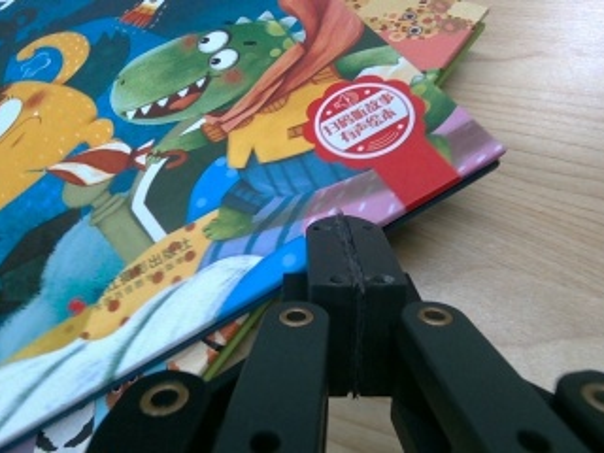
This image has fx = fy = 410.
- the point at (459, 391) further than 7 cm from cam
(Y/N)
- N.
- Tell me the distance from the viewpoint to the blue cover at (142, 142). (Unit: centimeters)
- 13.0 cm.
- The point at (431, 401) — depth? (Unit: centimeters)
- Approximately 5.7 cm.
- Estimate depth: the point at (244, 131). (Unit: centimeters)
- I'd estimate 12.4 cm.
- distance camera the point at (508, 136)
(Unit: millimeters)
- About 146 mm.
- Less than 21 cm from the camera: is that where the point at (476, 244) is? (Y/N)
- Y.
